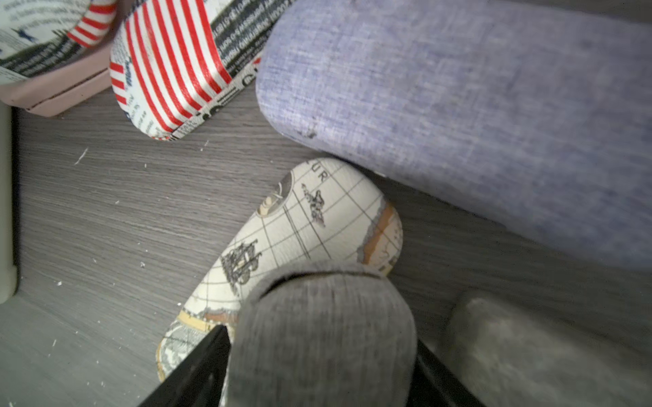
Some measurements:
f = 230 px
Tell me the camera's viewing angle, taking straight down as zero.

17°.

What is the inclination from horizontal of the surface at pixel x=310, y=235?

12°.

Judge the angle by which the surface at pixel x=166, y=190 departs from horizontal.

0°.

